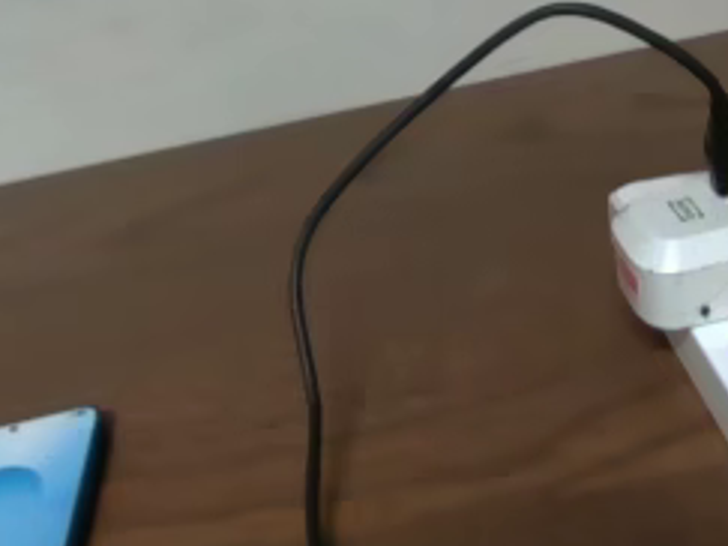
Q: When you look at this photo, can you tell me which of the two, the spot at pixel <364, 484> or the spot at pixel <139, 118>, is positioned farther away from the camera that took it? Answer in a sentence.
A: The spot at pixel <139, 118> is further.
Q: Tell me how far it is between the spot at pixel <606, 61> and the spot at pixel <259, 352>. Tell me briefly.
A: Best guess: 30.2cm.
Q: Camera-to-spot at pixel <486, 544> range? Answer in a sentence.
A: It's roughly 30.6cm from the lens.
